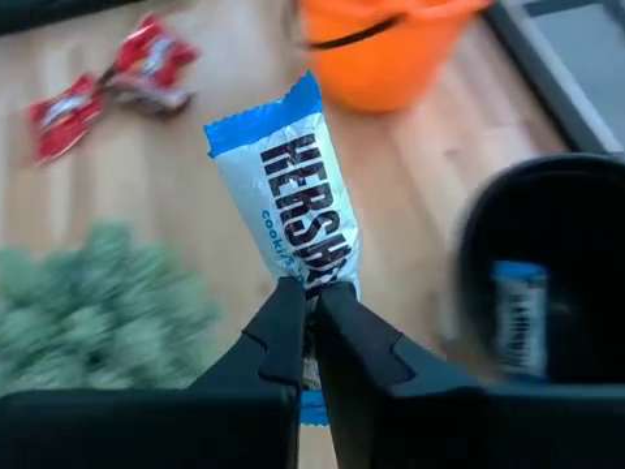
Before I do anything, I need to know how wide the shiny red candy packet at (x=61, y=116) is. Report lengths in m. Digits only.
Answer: 0.046
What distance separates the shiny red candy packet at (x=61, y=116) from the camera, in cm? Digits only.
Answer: 39.6
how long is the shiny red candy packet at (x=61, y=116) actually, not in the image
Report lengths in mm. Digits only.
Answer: 73
